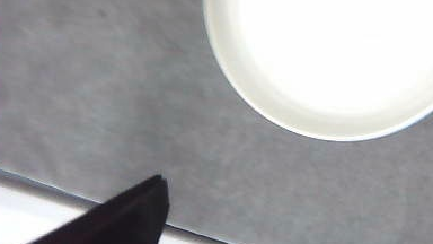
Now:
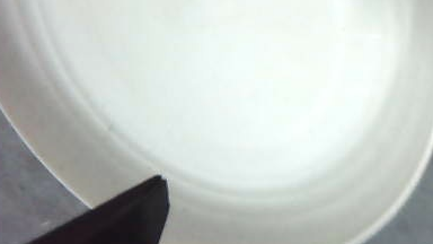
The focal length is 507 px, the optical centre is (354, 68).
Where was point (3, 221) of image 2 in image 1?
[134, 167]
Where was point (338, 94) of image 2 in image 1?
[422, 35]
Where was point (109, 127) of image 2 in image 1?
[262, 66]
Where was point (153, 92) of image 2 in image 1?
[298, 41]
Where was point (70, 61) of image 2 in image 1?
[247, 22]
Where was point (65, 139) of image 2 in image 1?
[234, 67]
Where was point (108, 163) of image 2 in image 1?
[257, 88]
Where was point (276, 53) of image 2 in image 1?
[385, 12]
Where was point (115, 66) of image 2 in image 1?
[277, 24]
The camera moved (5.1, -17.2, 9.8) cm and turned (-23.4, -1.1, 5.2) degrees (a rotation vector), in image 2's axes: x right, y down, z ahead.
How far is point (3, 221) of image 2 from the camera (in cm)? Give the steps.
Same point in image 1: (134, 167)
Lens distortion: small
With the camera's turn undone = (134, 167) rotated by (23.4, 1.1, -5.2) degrees = (146, -23)
Shift in y = -23 - 221 = -244 px
Pixels from centre = -23 - 68 = -91 px
Depth = (focal length × move down - pixels from centre × move ahead) / shift = (507 × (-17.2) - (-91) × 9.8) / (-244) = (-8720.4 - (-891.8)) / (-244) = -7828.6 / (-244) = 32.1 cm
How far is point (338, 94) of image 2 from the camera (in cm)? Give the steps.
Same point in image 1: (422, 35)
Lens distortion: small
With the camera's turn undone = (422, 35) rotated by (23.4, 1.1, -5.2) degrees = (427, -200)
Shift in y = -200 - 94 = -294 px
Pixels from centre = -200 - 68 = -268 px
Depth = (focal length × move down - pixels from centre × move ahead) / shift = (507 × (-17.2) - (-268) × 9.8) / (-294) = (-8720.4 - (-2626.4)) / (-294) = -6094 / (-294) = 20.7 cm
